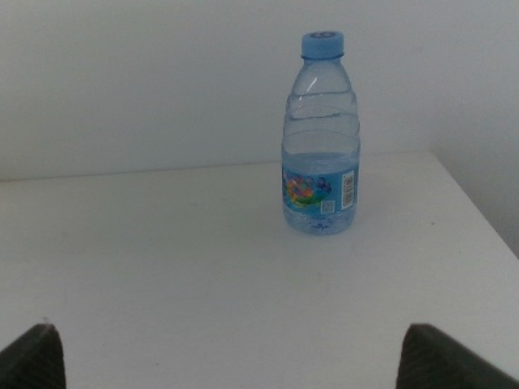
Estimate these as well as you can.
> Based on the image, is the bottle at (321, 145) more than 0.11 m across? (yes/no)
No
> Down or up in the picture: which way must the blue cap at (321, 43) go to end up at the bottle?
Down
